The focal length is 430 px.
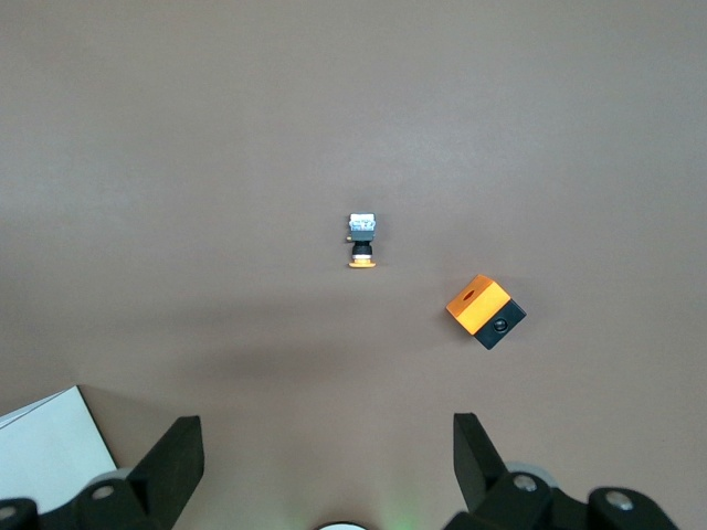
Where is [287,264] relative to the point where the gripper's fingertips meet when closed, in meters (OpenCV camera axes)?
(-0.091, -0.063, 0.476)

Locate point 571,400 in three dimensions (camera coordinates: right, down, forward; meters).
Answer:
(0.334, 0.207, 0.657)

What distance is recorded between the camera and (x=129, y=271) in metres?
0.645

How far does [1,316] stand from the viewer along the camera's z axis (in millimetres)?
656

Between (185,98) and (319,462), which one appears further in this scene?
(319,462)

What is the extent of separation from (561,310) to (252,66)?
57.7cm

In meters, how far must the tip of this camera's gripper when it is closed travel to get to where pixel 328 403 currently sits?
0.525

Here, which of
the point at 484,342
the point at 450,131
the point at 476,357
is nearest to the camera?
the point at 484,342

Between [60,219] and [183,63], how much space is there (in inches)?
11.71

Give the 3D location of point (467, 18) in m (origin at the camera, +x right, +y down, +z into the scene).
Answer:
(0.156, -0.347, 0.591)

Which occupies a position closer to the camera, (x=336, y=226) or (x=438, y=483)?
(x=336, y=226)

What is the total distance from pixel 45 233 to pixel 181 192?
220 millimetres

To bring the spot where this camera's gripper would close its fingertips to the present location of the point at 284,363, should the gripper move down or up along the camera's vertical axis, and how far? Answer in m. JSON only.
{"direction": "down", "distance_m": 0.090}

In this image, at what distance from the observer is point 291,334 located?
0.652 meters

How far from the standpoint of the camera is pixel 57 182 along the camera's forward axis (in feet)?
2.068

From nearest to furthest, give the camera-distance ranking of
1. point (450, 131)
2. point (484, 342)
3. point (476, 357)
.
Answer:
point (484, 342), point (450, 131), point (476, 357)

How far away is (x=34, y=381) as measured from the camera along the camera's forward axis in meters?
0.667

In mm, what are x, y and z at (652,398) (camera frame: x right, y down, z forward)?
(458, 203, 654)

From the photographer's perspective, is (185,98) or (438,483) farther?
(438,483)

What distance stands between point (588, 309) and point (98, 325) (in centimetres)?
74.7

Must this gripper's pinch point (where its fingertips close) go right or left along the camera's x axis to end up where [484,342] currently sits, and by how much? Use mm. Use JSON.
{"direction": "right", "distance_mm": 182}

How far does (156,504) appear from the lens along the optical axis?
0.117 meters

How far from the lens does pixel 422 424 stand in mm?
666

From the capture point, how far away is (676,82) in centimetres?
59.6

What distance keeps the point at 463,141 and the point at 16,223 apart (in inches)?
26.66

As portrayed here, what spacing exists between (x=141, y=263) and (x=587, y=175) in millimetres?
671

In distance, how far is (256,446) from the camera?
675 mm
